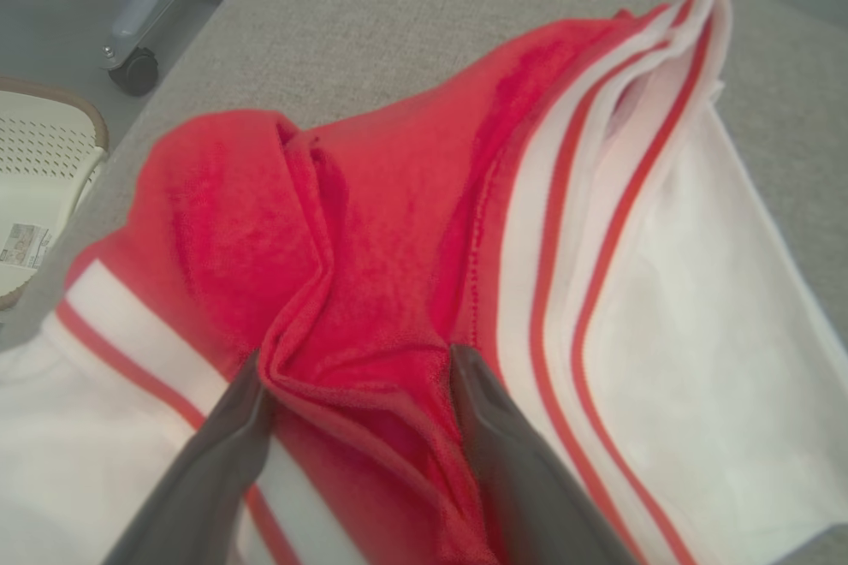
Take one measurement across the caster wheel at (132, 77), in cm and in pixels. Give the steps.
Real span ≈ 6.6 cm
Edge pixels: (120, 88), (156, 58)
Apparent span = sqrt((156 - 120)^2 + (88 - 58)^2) = 47 px
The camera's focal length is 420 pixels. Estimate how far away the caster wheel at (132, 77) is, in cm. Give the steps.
Depth = focal length * real span / apparent span = 420 * 6.6 / 47 = 59.0 cm
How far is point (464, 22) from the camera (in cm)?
17.7
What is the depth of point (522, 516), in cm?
6.8
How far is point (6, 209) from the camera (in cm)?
52.4
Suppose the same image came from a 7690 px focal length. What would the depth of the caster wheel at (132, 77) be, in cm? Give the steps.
Depth = focal length * real span / apparent span = 7690 * 6.6 / 47 = 1079.9 cm
